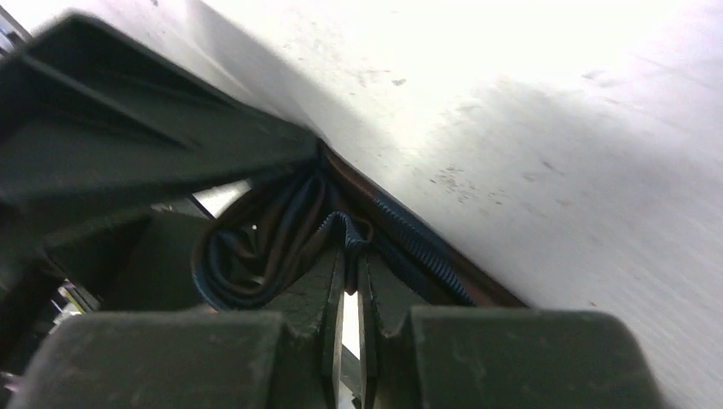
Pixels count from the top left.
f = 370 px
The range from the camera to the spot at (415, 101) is 8.9 centimeters.
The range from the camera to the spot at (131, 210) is 9.8 centimeters.
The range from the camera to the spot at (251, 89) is 13.9 centimeters.
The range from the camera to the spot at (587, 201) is 7.5 centimeters.
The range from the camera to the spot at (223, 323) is 3.3 centimeters.
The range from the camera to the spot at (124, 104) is 11.2 centimeters.
